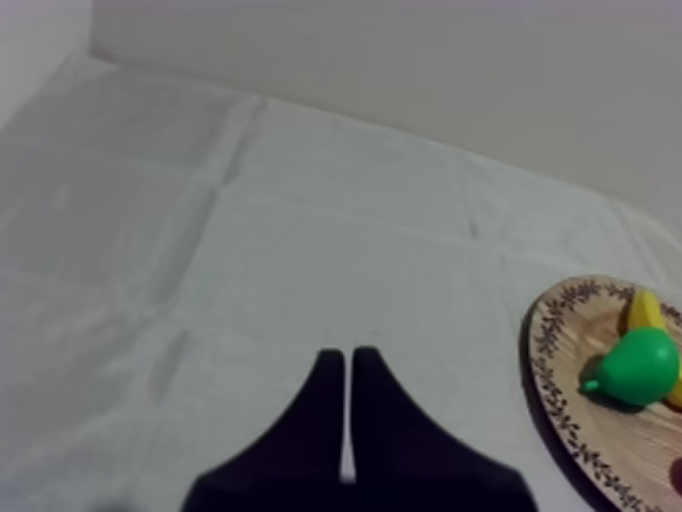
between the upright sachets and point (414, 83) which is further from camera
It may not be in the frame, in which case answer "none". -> none
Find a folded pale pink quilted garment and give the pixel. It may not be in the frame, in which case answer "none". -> none
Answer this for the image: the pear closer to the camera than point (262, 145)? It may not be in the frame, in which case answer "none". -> yes
